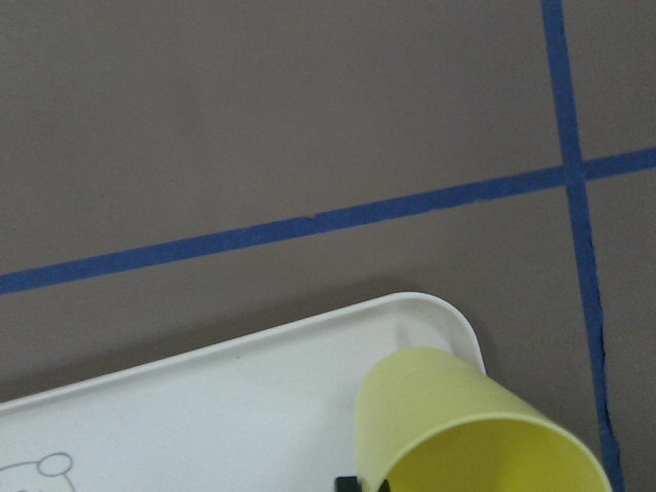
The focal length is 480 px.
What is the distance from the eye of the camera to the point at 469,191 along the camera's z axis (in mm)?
237

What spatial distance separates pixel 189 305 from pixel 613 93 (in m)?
0.23

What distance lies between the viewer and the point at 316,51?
0.749 feet

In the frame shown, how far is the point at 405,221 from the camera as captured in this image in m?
0.24

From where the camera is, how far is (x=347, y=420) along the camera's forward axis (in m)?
0.25

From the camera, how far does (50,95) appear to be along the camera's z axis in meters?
0.23

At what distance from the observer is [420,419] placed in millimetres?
166

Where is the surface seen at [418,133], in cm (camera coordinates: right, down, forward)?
(4.4, -5.6, 23.4)

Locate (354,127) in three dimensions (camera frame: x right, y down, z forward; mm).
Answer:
(13, -59, 233)

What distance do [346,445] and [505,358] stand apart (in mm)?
94

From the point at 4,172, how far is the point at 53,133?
3.1 cm

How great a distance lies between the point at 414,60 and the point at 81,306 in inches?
8.07

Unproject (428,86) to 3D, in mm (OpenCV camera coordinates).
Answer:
(49, -79, 231)

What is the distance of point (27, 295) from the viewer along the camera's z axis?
23.9 centimetres

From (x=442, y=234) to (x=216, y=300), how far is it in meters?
0.12

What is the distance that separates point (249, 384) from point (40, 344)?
0.11m

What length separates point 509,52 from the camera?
0.754 feet

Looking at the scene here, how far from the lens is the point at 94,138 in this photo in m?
0.23
